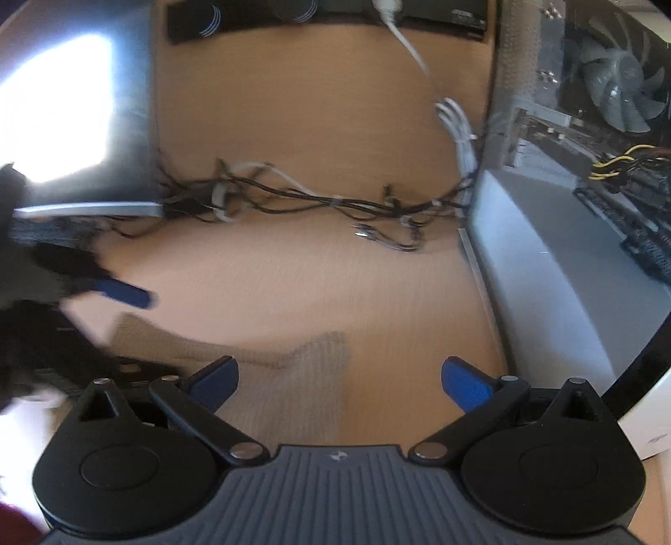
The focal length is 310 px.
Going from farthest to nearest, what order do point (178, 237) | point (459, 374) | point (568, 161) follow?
point (178, 237) → point (568, 161) → point (459, 374)

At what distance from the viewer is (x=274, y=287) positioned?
1.156 feet

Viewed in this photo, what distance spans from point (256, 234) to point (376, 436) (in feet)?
1.062

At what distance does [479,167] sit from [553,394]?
0.354 meters

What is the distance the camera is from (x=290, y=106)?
1.370 feet

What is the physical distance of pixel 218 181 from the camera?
1.358 ft

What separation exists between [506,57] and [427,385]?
0.370 meters

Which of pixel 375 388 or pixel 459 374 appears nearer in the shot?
pixel 459 374

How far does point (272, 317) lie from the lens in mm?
317

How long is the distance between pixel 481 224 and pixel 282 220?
11.37 inches

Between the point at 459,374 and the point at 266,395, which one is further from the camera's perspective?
the point at 266,395

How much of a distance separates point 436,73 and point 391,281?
302mm

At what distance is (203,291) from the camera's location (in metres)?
0.341

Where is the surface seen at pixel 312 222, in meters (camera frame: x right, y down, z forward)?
(-0.038, -0.085, 0.461)

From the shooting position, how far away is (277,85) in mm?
398

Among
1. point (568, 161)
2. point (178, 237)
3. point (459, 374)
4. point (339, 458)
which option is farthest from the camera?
point (178, 237)

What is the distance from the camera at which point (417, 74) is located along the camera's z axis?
1.175ft

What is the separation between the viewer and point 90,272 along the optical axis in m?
0.201

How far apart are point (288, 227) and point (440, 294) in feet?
0.777

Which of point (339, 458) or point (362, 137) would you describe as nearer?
point (339, 458)

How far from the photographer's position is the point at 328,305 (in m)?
0.334

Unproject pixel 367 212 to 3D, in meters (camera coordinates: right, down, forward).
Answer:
(0.047, -0.105, 0.479)

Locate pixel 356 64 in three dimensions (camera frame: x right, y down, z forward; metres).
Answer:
(0.027, -0.306, 0.365)
